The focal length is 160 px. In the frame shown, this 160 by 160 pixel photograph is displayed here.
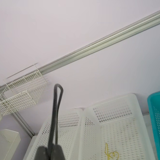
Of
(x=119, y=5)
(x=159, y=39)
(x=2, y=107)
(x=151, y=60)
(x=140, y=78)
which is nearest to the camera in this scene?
(x=119, y=5)

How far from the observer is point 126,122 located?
32.91 inches

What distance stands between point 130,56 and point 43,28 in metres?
0.38

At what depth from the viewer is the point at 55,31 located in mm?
689

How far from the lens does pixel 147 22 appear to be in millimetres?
602

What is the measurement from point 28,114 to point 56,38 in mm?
590

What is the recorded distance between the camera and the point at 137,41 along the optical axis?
66.2cm

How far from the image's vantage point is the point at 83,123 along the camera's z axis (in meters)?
0.82

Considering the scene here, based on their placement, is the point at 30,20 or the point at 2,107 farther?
the point at 2,107

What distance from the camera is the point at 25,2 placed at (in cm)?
62.8

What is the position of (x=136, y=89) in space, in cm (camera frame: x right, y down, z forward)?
(24.0, 3.4, 79.5)

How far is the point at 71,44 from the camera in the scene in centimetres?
71.4

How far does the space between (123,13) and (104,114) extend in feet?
1.55

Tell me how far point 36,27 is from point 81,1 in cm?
22.5

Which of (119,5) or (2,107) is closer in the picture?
(119,5)

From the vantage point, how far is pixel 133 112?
833 millimetres

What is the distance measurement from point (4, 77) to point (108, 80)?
23.41 inches

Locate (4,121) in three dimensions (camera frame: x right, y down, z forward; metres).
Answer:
(-0.488, 0.247, 0.994)

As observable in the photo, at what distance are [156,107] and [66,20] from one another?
19.15 inches

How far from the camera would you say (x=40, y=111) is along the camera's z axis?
102.6cm

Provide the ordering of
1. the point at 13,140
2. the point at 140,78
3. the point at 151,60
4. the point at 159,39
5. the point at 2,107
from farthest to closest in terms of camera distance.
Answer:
the point at 13,140
the point at 2,107
the point at 140,78
the point at 151,60
the point at 159,39

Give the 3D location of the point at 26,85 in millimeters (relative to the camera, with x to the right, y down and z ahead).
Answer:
(-312, 30, 902)

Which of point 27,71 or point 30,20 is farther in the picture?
point 27,71
